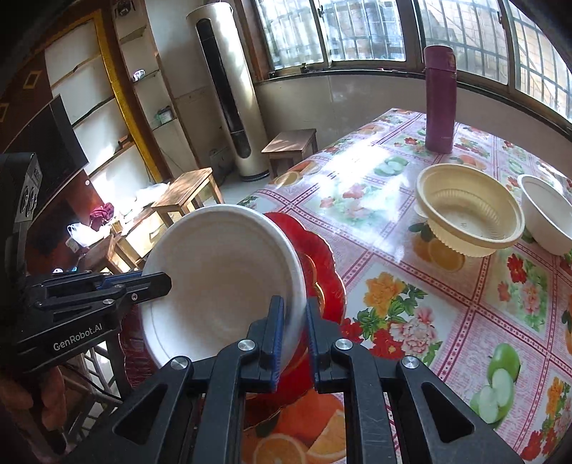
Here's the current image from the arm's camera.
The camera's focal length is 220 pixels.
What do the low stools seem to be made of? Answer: Wood
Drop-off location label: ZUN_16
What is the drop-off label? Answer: ZUN_16
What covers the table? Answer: A floral and fruit-patterned tablecloth
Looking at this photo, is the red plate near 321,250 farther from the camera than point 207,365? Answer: yes
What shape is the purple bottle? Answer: It is a tall, upright cylinder.
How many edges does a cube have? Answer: A cube has 12 edges.
